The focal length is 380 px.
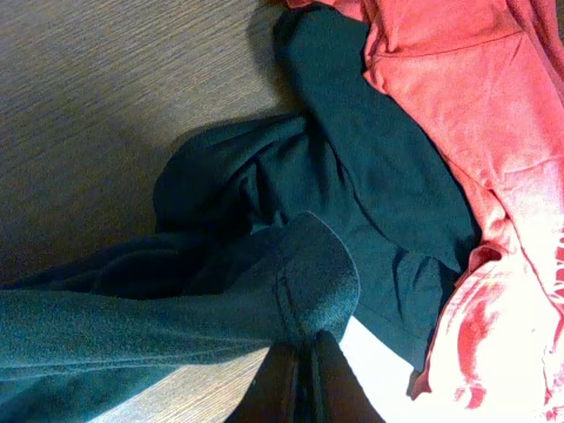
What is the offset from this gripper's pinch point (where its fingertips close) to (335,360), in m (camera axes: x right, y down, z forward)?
(0.005, -0.005, -0.020)

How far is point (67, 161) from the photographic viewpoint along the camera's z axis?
11.79 inches

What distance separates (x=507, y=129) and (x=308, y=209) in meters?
0.189

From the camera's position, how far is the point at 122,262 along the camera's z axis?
11.11 inches

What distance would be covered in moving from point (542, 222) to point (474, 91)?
0.140 meters

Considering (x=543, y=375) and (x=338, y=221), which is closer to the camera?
(x=338, y=221)

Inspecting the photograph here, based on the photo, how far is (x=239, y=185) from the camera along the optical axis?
29.2 cm

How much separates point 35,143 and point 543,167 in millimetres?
421

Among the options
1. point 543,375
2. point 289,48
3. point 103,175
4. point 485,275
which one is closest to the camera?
point 289,48

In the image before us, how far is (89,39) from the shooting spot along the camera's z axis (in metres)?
0.290

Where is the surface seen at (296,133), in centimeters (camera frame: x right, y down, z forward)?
(1.2, -6.3, 30.5)

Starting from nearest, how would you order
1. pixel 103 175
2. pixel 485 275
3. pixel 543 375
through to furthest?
pixel 103 175 < pixel 485 275 < pixel 543 375

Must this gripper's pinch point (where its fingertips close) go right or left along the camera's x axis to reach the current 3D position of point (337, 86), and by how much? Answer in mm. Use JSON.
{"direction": "right", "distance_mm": 38}

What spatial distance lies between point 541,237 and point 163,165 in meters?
0.346

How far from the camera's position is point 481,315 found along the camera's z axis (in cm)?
35.0

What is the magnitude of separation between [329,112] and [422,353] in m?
0.252

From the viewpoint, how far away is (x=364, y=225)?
13.34 inches

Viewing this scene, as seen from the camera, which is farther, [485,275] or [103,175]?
[485,275]

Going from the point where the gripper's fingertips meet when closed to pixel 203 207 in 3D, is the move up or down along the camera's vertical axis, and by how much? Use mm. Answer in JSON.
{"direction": "up", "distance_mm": 38}

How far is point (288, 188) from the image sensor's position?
0.960 feet

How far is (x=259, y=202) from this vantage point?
29.6 cm

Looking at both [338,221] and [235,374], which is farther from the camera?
[235,374]

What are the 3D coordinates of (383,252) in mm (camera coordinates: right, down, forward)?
(94, 37, 346)

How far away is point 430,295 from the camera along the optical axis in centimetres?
36.3

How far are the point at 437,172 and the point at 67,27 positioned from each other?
0.307 metres

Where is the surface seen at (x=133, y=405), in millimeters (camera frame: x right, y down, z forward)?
(-128, 168, 334)

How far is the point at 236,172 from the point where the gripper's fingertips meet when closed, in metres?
0.213
